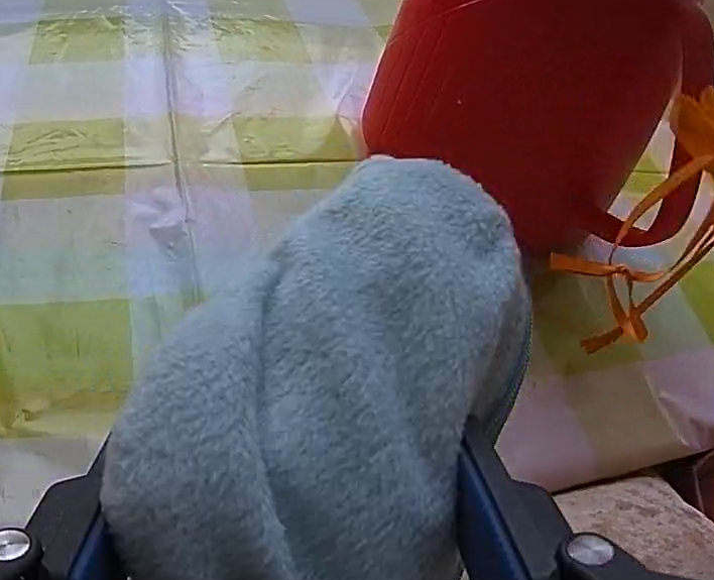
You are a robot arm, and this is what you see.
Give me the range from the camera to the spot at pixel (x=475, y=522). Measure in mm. 95
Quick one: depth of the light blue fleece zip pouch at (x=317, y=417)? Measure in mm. 97
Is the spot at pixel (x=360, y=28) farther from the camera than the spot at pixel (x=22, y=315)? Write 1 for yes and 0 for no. 1
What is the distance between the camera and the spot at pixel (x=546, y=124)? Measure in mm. 232
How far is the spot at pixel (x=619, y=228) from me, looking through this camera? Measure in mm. 249
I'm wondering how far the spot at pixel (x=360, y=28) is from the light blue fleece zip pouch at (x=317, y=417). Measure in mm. 362
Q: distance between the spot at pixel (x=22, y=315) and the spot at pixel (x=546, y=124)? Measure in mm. 213
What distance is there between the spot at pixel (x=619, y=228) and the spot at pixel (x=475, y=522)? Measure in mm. 191
